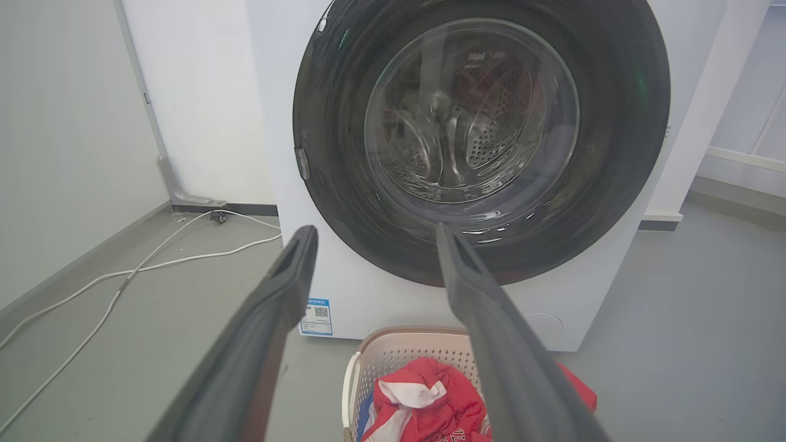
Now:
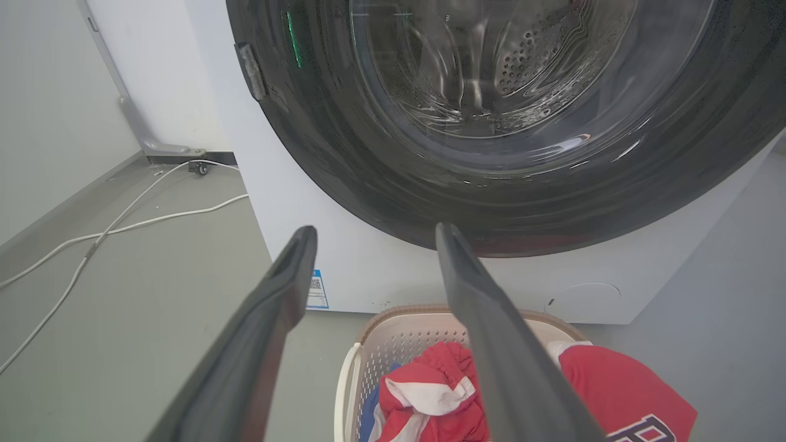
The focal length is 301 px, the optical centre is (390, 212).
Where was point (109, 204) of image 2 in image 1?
[138, 246]
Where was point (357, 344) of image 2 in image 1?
[358, 352]
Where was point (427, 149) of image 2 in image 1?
[411, 210]
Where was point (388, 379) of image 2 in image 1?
[380, 381]
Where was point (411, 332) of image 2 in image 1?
[399, 349]
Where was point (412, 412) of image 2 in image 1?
[398, 407]
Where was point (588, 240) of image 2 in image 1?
[522, 275]
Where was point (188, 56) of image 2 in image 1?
[223, 127]
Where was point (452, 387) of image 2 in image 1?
[429, 387]
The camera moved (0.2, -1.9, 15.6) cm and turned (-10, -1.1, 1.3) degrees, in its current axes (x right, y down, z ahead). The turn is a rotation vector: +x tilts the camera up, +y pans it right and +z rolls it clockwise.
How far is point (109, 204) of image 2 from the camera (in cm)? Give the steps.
Match in image 1: (138, 246)
Lens distortion: too large to triangulate
Depth by eye ≈ 88.7 cm
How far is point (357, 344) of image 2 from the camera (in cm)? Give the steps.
Match in image 1: (358, 352)
Lens distortion: small
With the camera's turn undone = (358, 352) rotated by (10, 1.1, -1.3) degrees = (368, 293)
Disparity in y = 293 − 344 = -51 px
Pixels from centre = 293 − 212 = 81 px
Depth = (focal length × move down − pixels from centre × move ahead) ÷ disparity = (301 × (-1.9) − 81 × 15.6) ÷ (-51) = (-571.9 − 1263.6) ÷ (-51) = -1835.5 ÷ (-51) = 36.0 cm
